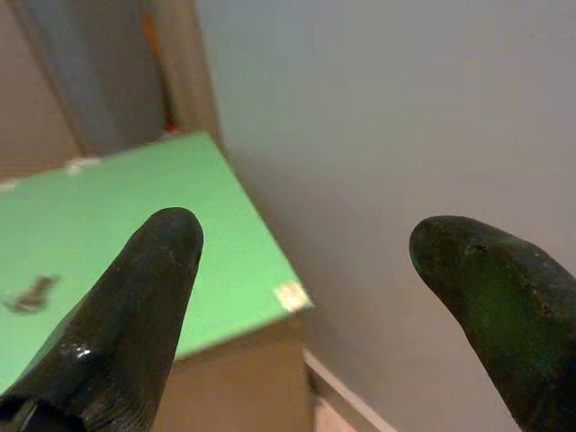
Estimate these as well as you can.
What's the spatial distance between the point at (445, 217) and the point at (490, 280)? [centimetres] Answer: It's about 2.5 cm.
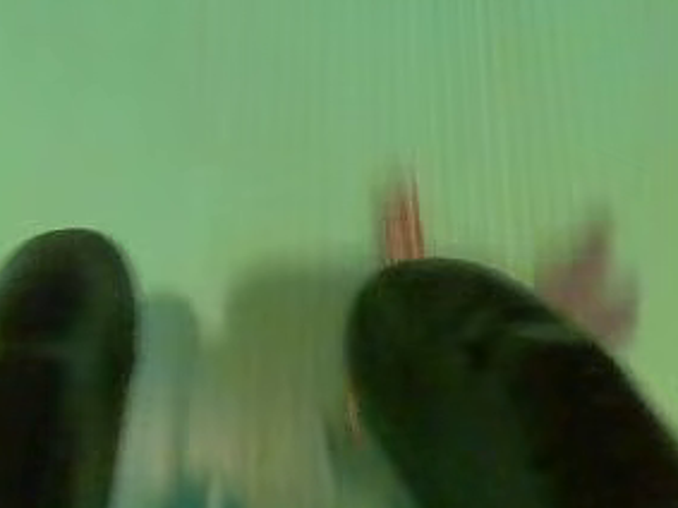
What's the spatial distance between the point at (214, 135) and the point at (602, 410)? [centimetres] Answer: It's about 8.4 cm.
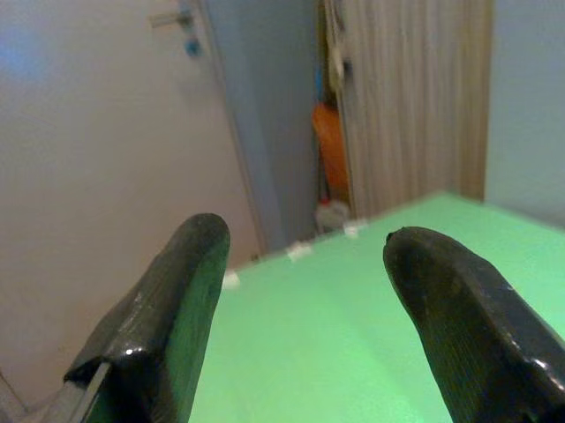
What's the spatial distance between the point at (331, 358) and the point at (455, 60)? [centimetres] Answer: It's about 62.1 cm.
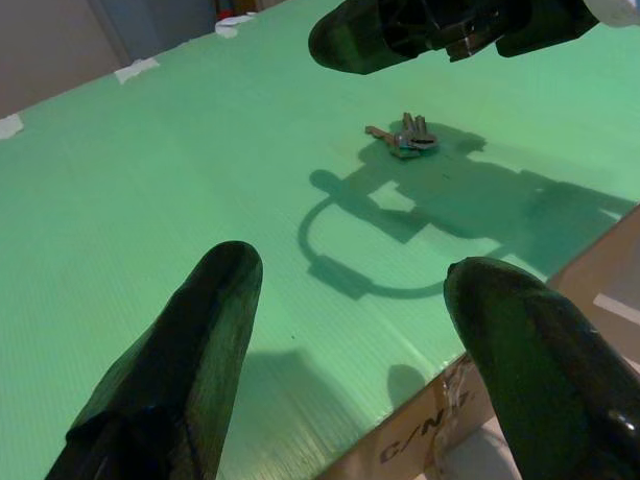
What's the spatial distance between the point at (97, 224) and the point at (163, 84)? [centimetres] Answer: It's about 21.0 cm.
